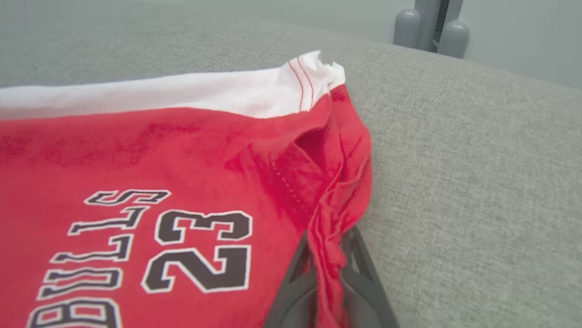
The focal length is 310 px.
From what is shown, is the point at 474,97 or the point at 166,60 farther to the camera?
the point at 166,60

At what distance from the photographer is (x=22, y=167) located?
0.438ft

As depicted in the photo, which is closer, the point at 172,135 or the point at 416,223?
the point at 416,223

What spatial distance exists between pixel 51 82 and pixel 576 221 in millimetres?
294

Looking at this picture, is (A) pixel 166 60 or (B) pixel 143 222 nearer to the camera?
(B) pixel 143 222

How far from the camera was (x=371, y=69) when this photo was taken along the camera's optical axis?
0.193 metres

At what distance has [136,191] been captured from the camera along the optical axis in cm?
12.1

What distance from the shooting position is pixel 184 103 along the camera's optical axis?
0.154 m

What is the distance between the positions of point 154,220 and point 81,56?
188mm

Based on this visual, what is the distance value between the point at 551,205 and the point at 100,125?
0.622ft

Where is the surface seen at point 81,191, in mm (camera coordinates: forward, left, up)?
(123, 78, -11)

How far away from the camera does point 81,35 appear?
26.7 cm

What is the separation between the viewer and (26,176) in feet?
0.428

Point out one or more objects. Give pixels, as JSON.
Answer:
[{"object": "red cloth", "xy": [328, 280]}]

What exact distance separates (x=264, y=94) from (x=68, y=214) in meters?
0.091

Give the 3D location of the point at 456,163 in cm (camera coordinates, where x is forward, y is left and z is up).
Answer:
(13.1, -7.3, 0.1)

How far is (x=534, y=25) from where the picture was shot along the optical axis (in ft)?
1.288

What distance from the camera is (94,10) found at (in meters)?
0.305
